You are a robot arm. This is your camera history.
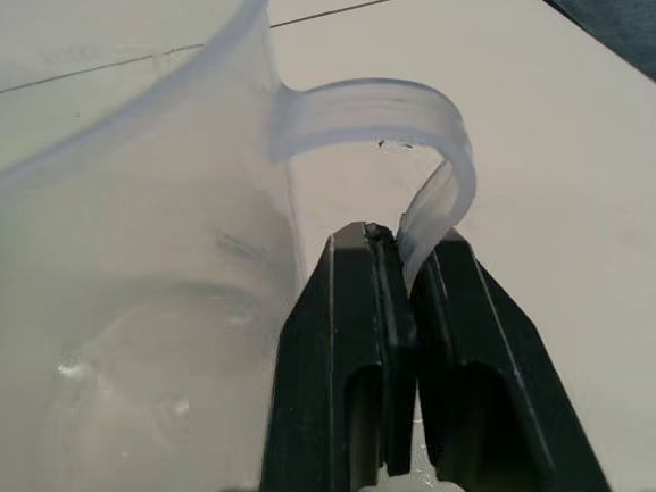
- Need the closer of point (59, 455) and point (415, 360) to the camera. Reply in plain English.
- Of point (415, 360) and point (59, 455), the one nearer the lens is point (415, 360).
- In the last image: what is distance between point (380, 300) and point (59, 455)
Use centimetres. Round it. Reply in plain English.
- Measured in 3D, the distance from point (380, 300) to point (59, 455) is 10 cm.
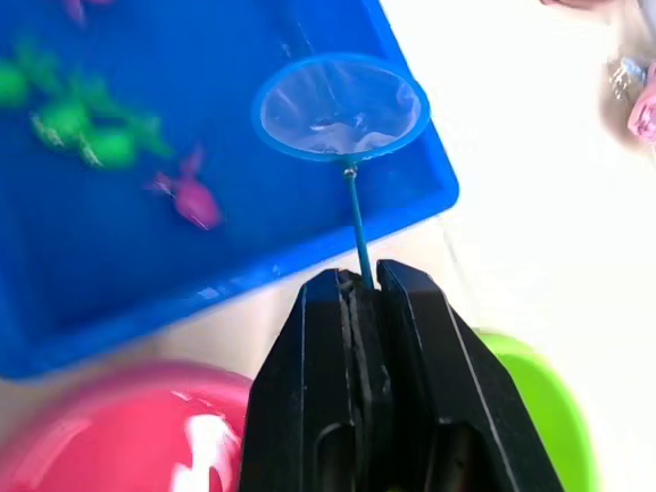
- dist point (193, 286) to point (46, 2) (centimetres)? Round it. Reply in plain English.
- The direct distance between point (193, 286) and point (46, 2) works out to 16 cm.
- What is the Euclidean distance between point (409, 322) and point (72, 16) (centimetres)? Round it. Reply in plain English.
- The 3D distance between point (409, 322) and point (72, 16) comes to 23 cm.
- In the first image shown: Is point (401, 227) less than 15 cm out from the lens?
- yes
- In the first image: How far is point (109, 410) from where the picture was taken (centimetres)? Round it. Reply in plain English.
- The photo places point (109, 410) at a depth of 12 cm.
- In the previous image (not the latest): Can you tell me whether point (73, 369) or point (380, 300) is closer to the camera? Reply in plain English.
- Looking at point (73, 369) and point (380, 300), the camera sits closer to point (380, 300).
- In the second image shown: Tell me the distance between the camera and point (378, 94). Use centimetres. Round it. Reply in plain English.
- Seen from the camera, point (378, 94) lies at a depth of 19 cm.
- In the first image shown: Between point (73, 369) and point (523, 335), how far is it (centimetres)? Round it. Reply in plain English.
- The vector from point (523, 335) to point (73, 369) has a length of 12 cm.
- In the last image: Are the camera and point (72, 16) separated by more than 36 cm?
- no
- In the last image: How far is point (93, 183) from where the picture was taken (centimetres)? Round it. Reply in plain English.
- Measured from the camera, point (93, 183) is 20 cm away.
